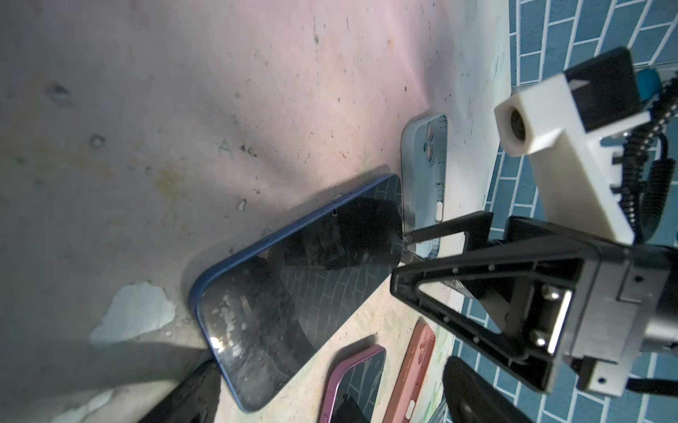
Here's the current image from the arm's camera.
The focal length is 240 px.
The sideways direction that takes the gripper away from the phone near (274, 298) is right.
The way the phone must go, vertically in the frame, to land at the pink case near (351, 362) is down.
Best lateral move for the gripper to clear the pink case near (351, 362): left.
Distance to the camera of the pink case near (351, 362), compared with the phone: farther.
